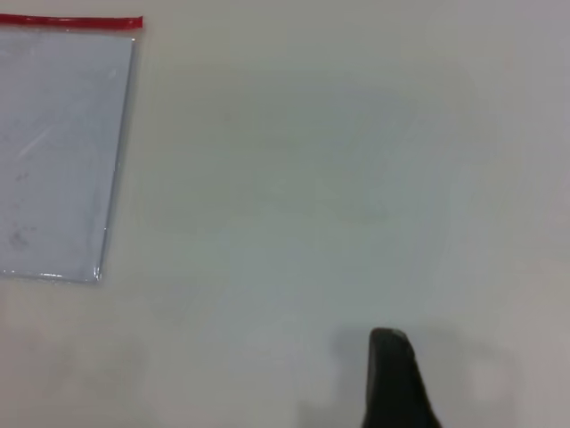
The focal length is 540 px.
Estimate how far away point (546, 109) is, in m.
0.466
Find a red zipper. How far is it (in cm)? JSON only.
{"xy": [71, 20], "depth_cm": 49.4}
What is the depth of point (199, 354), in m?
0.424
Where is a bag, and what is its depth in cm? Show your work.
Location: (53, 152)
Edges: (66, 280), (71, 18)
Size in pixels = sqrt((71 - 66)^2 + (280 - 18)^2) = 262 px
Physical size ≈ 23.8 cm
Depth = focal length * physical size / size in pixels = 540 * 23.8 / 262 = 49.1 cm
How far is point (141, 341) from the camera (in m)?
0.427
